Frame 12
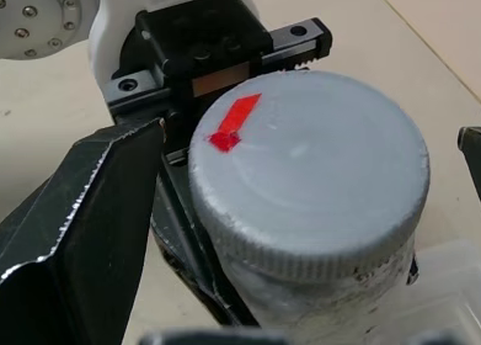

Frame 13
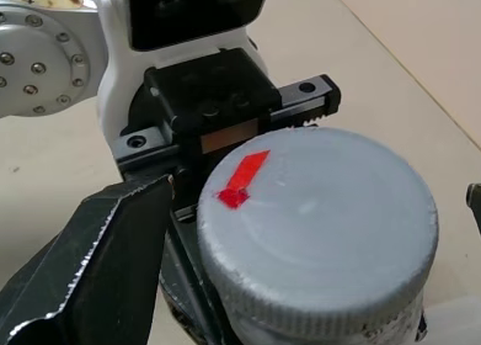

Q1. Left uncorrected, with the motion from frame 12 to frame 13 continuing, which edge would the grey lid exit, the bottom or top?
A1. bottom

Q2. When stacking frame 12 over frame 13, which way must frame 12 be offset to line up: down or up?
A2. down

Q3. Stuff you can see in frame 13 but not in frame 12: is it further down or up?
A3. up

